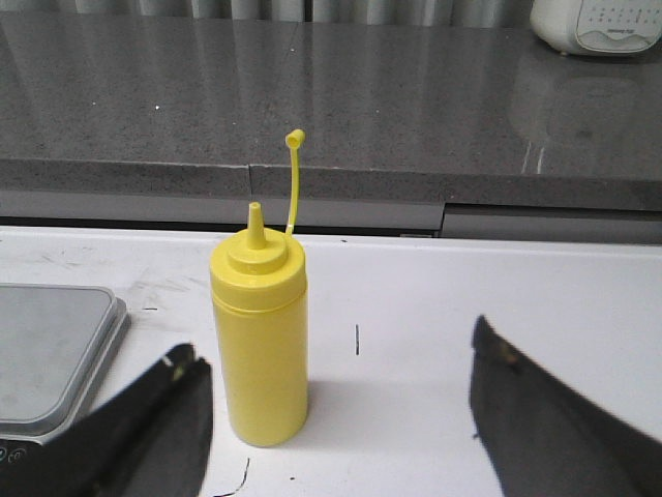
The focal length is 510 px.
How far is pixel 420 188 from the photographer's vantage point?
1.847 ft

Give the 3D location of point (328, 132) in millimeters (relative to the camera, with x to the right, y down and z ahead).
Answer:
(1, -128, 626)

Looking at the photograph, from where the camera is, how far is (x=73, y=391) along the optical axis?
1.307ft

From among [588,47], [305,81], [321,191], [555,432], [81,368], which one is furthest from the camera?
[588,47]

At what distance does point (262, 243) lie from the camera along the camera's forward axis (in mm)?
310

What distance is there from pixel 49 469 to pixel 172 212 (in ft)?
1.82

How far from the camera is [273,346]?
32.6cm

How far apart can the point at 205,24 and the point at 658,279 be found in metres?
0.88

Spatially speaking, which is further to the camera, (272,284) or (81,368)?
(81,368)

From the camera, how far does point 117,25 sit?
97.6 centimetres

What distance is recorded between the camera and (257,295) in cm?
30.0

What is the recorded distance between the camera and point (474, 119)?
2.181 ft

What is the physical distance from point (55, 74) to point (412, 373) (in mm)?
676

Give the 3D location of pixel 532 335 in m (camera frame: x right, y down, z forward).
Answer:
(0.196, 0.095, 0.492)

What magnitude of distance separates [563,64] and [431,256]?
480 mm

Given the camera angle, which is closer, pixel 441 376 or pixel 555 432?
pixel 555 432

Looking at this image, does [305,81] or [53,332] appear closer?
[53,332]

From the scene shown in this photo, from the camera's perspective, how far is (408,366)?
45.9cm

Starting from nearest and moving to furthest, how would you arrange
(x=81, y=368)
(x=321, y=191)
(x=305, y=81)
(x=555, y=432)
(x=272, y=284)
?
(x=555, y=432) < (x=272, y=284) < (x=81, y=368) < (x=321, y=191) < (x=305, y=81)

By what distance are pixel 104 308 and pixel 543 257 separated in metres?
0.47

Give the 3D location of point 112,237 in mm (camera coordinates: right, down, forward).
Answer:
(-252, 1, 600)

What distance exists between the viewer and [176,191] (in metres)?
0.57

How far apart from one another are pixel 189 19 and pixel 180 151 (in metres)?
0.57
